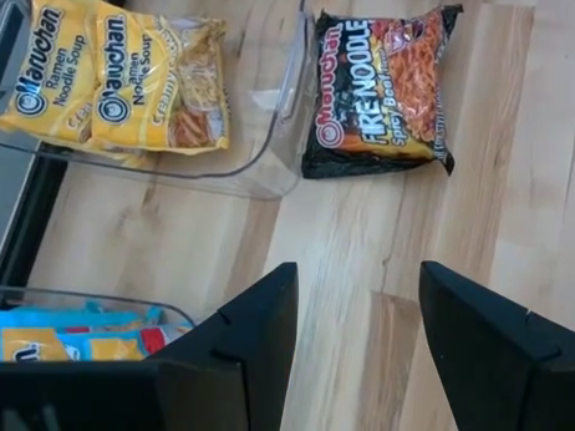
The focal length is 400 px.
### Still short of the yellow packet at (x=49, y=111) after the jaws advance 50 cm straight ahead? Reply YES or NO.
NO

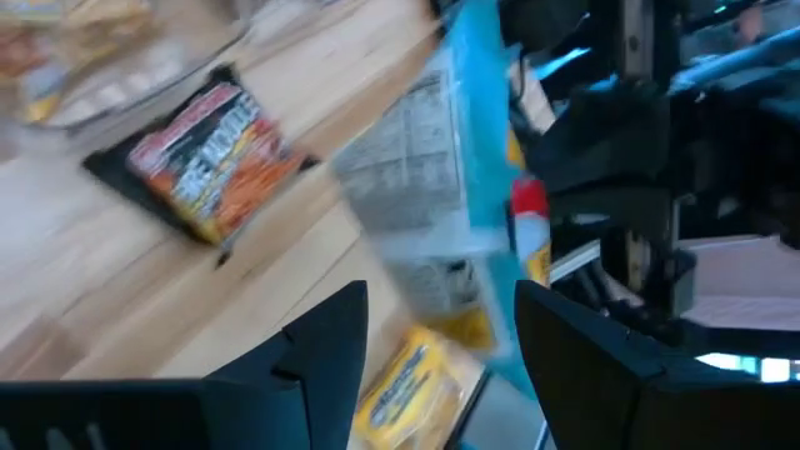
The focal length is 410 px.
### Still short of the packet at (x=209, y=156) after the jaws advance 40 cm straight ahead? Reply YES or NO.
NO

